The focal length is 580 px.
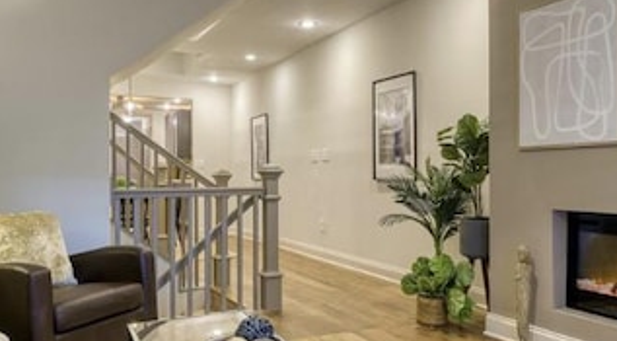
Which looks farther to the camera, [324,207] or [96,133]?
[324,207]

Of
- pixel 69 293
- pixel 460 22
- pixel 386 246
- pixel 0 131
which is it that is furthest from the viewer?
pixel 386 246

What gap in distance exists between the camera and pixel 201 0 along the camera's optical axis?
12.4ft

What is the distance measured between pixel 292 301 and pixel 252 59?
3635 millimetres

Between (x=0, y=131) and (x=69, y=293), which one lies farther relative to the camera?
(x=0, y=131)

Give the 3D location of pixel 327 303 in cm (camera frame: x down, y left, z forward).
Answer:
(95, -13, 412)

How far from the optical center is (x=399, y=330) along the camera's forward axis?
3.39 meters

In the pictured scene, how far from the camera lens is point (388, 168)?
16.3ft

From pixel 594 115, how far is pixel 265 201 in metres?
2.04

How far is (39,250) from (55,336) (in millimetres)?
593

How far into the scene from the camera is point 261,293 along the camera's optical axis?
12.8 feet

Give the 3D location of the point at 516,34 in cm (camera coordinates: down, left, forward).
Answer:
(-72, -109, 321)

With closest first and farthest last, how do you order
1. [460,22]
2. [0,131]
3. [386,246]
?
[0,131]
[460,22]
[386,246]

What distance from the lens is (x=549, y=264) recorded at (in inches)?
119

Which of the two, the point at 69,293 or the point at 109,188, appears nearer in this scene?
the point at 69,293

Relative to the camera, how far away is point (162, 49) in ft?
12.4

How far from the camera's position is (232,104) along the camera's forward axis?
845 cm

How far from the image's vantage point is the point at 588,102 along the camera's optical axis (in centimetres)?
281

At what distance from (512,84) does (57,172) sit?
2.64m

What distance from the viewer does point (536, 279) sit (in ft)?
10.2

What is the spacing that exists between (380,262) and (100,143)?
2.65 metres

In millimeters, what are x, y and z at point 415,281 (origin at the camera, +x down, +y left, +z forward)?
(675, -637, 3546)

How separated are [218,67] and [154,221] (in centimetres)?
416
